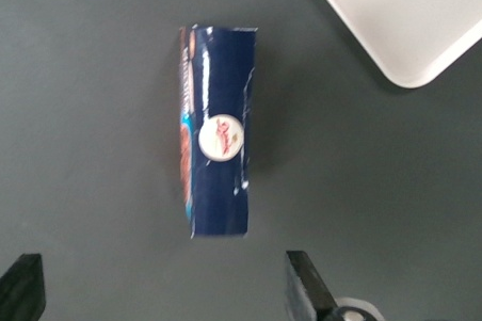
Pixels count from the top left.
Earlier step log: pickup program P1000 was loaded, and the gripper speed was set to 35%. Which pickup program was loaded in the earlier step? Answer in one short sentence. The pickup program loaded was P1000.
The cookie box at <218, 130>: still ahead of the fingertips after they advance 20 centimetres in the direction they face? Reply YES or NO. NO
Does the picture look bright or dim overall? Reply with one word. Dim
which way to nudge the arm for the cookie box at <218, 130>, left or right
Answer in a sentence. To line up with the cookie box at <218, 130>, the gripper must shift right.
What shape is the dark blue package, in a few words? A long, narrow rectangle
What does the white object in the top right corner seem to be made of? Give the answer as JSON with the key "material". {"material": "plastic"}
